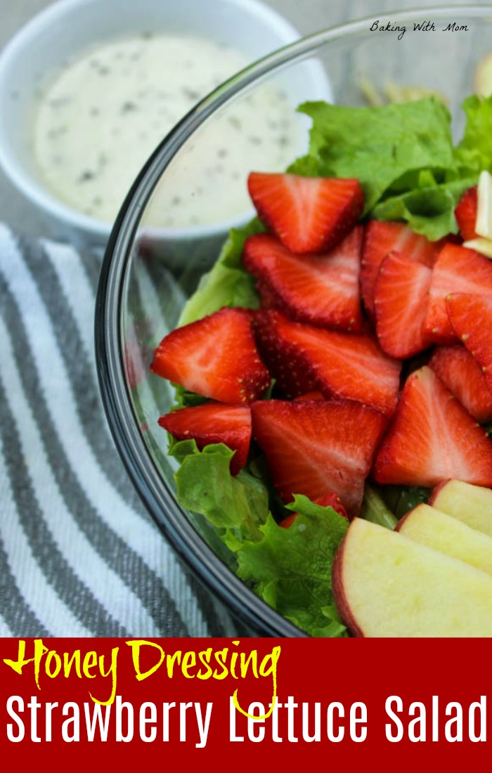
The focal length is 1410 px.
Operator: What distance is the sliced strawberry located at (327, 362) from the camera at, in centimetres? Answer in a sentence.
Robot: Measured from the camera, the sliced strawberry located at (327, 362) is 34.2 centimetres away.
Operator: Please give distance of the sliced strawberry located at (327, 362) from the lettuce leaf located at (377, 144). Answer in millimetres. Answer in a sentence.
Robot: A straight line from the sliced strawberry located at (327, 362) to the lettuce leaf located at (377, 144) would be 71 millimetres long.
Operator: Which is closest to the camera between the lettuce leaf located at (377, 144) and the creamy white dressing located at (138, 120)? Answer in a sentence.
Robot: The nearer to the camera, of the lettuce leaf located at (377, 144) and the creamy white dressing located at (138, 120), is the lettuce leaf.
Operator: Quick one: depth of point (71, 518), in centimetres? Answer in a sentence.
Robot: Measured from the camera, point (71, 518) is 37.9 centimetres away.
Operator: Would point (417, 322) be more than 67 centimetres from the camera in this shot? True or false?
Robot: False
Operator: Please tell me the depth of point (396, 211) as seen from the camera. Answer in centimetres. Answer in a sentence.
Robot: The estimated depth of point (396, 211) from the camera is 36.4 centimetres.
